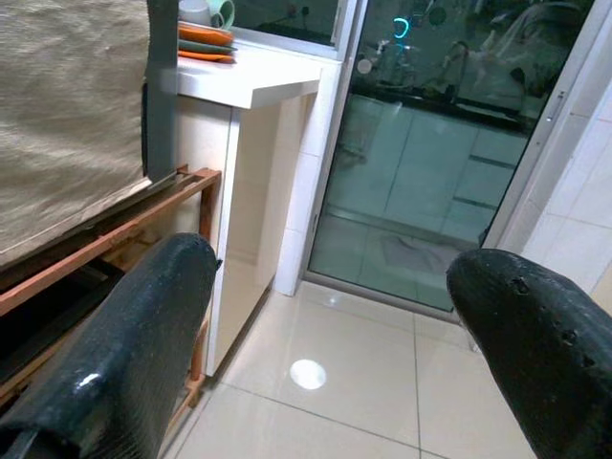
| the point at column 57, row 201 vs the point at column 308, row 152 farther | The point at column 308, row 152. |
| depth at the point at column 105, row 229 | 45.7 centimetres. |
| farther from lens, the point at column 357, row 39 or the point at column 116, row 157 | The point at column 357, row 39. |
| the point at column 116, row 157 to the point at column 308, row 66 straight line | 71.6 centimetres. |
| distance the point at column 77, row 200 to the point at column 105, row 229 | 7.3 centimetres. |
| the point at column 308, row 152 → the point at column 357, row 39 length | 31.8 centimetres. |
